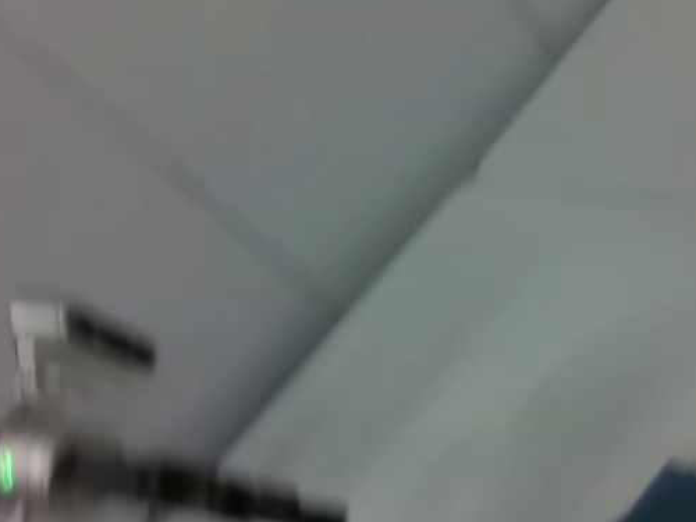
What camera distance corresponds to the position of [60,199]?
2.472 ft

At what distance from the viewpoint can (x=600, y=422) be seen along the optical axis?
52.2 centimetres

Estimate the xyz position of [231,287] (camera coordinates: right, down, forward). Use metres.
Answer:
(-0.114, 0.026, 0.833)

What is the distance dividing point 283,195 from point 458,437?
1.089 ft

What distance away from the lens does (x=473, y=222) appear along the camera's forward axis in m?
0.801

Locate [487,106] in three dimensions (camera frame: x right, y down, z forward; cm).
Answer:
(15.1, -16.7, 91.0)

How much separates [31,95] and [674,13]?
0.584 m

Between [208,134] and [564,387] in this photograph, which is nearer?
[564,387]

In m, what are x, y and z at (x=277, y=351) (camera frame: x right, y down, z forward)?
(-0.072, 0.093, 0.867)

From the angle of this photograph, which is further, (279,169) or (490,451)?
(279,169)

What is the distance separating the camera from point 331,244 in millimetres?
869

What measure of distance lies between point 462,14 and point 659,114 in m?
0.278

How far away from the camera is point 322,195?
859mm

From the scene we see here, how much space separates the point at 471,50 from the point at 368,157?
0.167 meters

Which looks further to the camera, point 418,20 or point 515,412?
point 418,20

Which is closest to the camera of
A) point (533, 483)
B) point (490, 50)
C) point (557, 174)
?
point (533, 483)

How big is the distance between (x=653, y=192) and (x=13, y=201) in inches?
20.73

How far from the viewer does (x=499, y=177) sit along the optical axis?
821 mm

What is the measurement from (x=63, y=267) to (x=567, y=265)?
1.433 feet

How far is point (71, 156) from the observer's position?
2.463 ft

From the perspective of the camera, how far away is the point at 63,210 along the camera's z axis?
0.756m

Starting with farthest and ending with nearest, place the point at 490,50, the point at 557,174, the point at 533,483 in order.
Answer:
the point at 490,50 → the point at 557,174 → the point at 533,483

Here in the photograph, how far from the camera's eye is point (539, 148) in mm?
803
